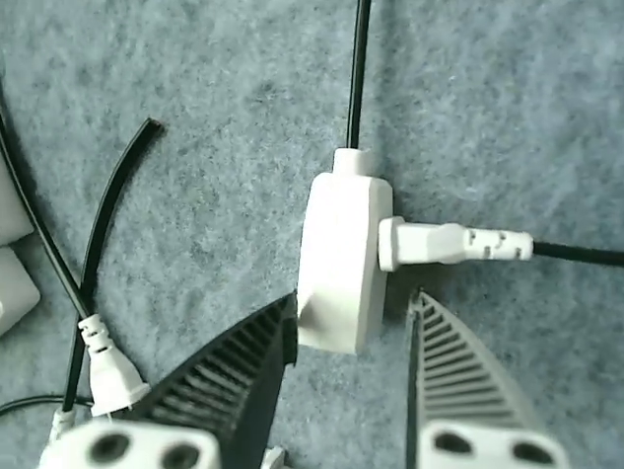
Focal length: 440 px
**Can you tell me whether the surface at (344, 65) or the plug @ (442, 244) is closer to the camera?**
The plug @ (442, 244)

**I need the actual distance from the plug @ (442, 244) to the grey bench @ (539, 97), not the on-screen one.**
1.9 inches

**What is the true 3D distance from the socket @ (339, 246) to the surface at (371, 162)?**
1.0 inches

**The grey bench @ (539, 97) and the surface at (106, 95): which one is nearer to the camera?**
The grey bench @ (539, 97)

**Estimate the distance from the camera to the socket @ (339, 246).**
4.7 inches

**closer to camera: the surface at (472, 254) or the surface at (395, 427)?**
The surface at (472, 254)

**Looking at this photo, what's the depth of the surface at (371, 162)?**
5.0 inches

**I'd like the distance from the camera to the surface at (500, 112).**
4.9 inches

